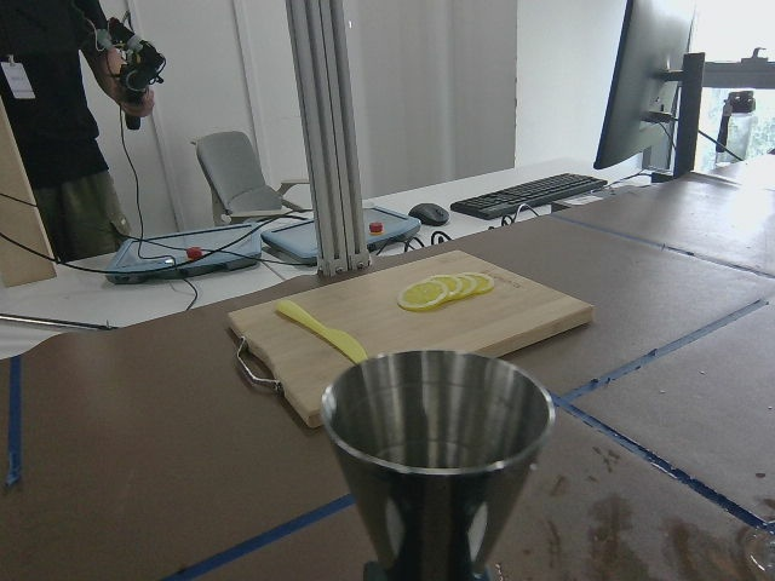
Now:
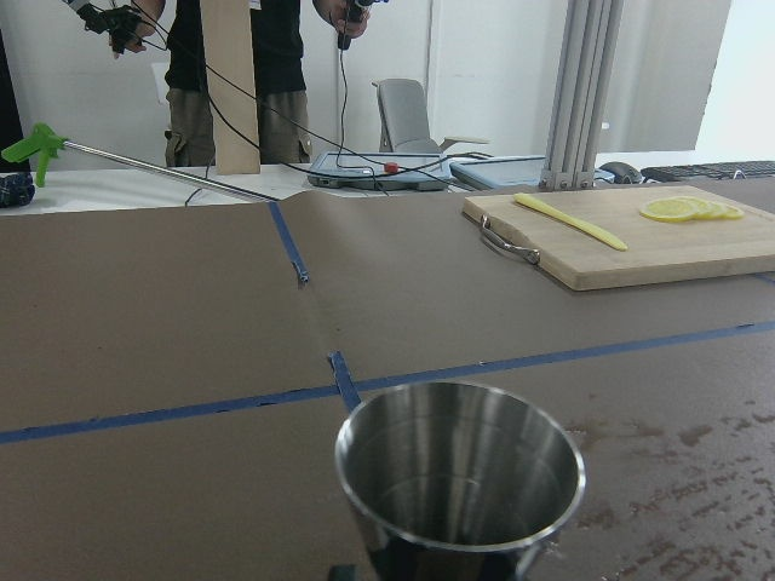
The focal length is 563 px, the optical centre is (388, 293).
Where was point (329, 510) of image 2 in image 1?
out of view
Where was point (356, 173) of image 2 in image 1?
[157, 265]
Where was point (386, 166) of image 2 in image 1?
[189, 251]
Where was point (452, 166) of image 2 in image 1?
[263, 236]
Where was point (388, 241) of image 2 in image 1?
[132, 393]
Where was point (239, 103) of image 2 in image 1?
[12, 211]
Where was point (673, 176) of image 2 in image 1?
[478, 209]
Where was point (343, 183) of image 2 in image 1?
[145, 276]
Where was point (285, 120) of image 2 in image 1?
[89, 205]
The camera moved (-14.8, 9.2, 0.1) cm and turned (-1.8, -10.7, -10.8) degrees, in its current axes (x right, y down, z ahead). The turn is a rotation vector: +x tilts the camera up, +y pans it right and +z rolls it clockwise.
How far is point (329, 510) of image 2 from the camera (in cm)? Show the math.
Match in image 1: out of view, so can't triangulate
Depth ≈ 24.8 cm
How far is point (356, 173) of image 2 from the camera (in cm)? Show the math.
Match in image 1: (157, 265)
Lens distortion: small
Corrected for the turn = (157, 265) rotated by (1.8, 10.7, 10.8) degrees = (282, 218)
Parallax in x = 282 - 356 = -74 px
Pixels from centre = 282 - 388 = -106 px
Depth = (focal length · move right - pixels from centre · move ahead) / parallax = (563 · (-14.8) - (-106) · 0.1) / (-74) = (-8332.4 - (-10.6)) / (-74) = -8321.8 / (-74) = 112.5 cm
